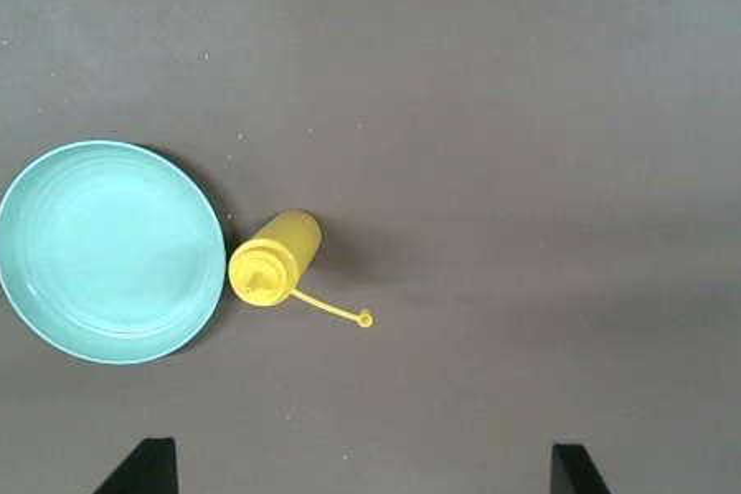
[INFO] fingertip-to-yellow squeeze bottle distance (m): 0.276
